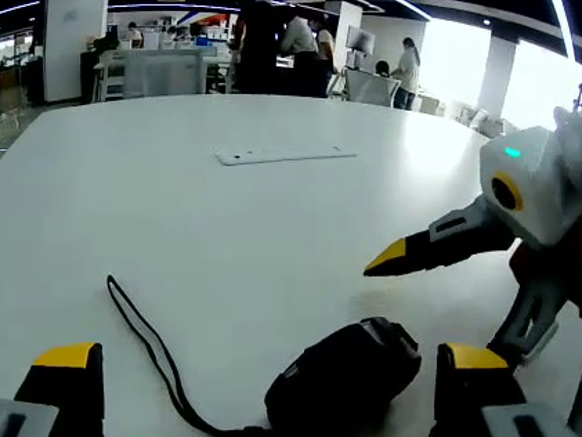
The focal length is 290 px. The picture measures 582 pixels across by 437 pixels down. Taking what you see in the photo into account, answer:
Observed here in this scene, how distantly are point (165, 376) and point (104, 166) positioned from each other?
1.204ft

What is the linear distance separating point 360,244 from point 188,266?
0.628ft

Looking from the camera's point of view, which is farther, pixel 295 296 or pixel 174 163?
pixel 174 163

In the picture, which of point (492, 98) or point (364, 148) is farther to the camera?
point (492, 98)

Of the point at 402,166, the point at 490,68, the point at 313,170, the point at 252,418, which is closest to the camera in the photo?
the point at 252,418

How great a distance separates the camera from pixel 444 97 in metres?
5.000

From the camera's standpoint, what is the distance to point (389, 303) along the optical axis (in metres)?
0.256

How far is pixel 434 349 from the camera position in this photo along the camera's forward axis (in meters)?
0.214

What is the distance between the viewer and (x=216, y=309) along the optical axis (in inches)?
8.78

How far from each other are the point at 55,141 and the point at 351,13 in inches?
280.92

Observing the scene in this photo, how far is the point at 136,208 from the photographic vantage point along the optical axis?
1.037 ft

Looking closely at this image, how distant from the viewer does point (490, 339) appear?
22.2 cm

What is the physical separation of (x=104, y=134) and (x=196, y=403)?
57.4 cm

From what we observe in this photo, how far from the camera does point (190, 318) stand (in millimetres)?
210

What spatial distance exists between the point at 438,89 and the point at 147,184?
6.500m

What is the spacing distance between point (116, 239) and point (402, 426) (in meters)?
0.311

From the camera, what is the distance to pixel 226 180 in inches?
16.12

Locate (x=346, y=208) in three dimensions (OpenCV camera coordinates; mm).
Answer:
(77, -14, 396)

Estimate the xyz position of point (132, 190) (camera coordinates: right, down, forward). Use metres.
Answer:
(-0.214, -0.037, 0.346)

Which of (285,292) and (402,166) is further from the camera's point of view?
(402,166)

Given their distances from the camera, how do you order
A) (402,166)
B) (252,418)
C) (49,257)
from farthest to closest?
(402,166)
(49,257)
(252,418)

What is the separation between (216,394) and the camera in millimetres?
162

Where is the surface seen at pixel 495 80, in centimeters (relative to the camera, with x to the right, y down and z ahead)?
(403.2, -265.9, 413.7)
